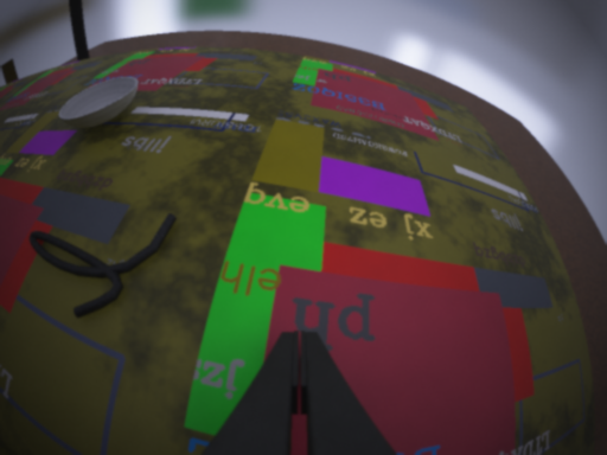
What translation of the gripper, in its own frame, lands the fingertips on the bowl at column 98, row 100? left 27.0 cm, up 21.7 cm, forward 13.8 cm
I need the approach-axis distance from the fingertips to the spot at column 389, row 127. 18.4 cm
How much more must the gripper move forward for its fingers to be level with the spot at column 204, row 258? 3.1 cm
